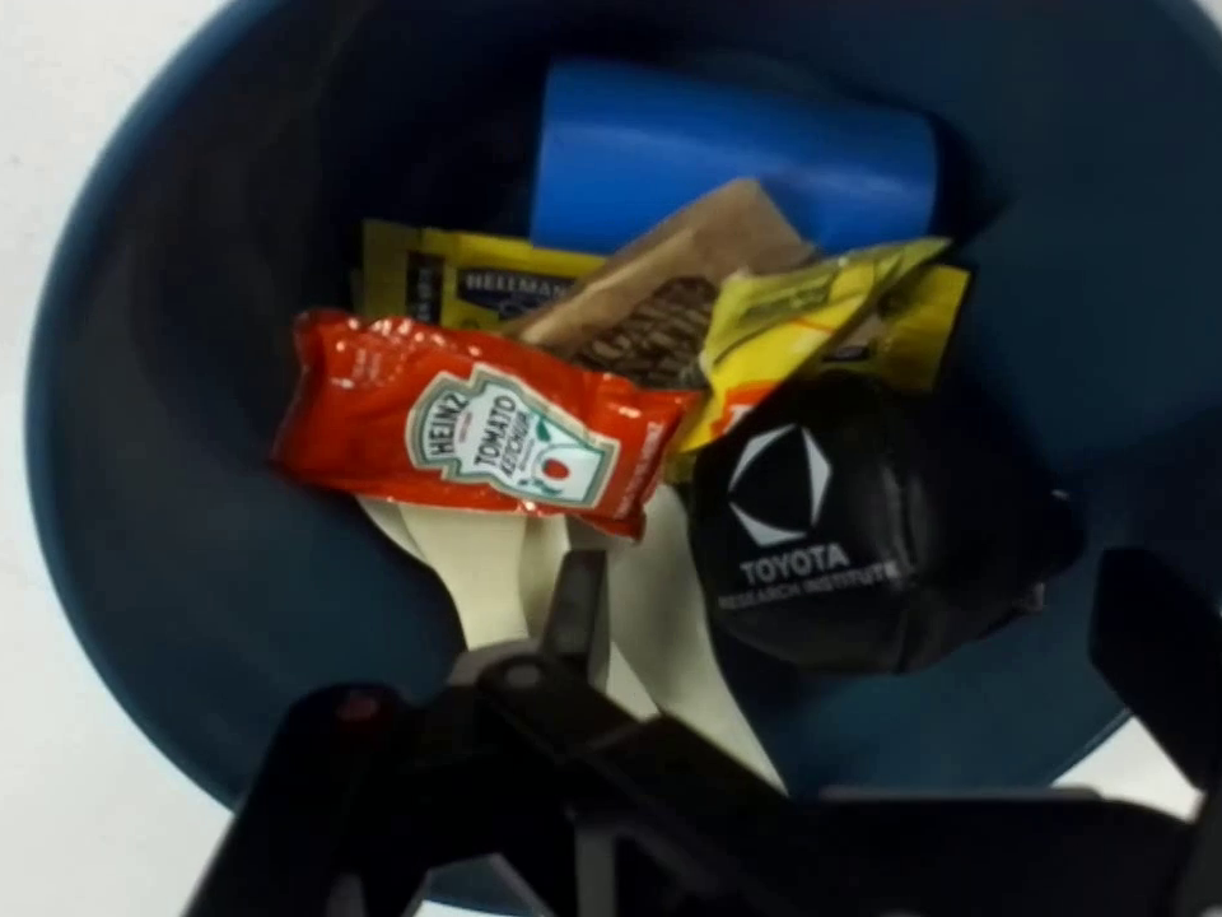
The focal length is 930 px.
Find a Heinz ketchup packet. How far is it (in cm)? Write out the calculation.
Position in the image: (441, 418)
Endpoints: (297, 391), (663, 455)
Apparent span = sqrt((663 - 297)**2 + (455 - 391)**2) = 372 px
Real span ~ 5.6 cm
Depth = focal length * real span / apparent span = 930 * 5.6 / 372 = 14.0 cm
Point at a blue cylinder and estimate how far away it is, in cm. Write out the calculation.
Position in the image: (656, 135)
Endpoints: (540, 149), (934, 198)
Apparent span = sqrt((934 - 540)**2 + (198 - 149)**2) = 397 px
Real span ~ 5.9 cm
Depth = focal length * real span / apparent span = 930 * 5.9 / 397 = 13.8 cm
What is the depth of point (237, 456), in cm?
14.3
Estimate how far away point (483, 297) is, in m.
0.155
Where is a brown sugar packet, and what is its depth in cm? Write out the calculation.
Position in the image: (628, 322)
Endpoints: (583, 364), (791, 227)
Apparent span = sqrt((791 - 583)**2 + (364 - 227)**2) = 249 px
Real span ~ 3.9 cm
Depth = focal length * real span / apparent span = 930 * 3.9 / 249 = 14.6 cm
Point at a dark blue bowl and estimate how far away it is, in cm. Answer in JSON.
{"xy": [339, 112], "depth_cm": 12.5}
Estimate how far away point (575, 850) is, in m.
0.099
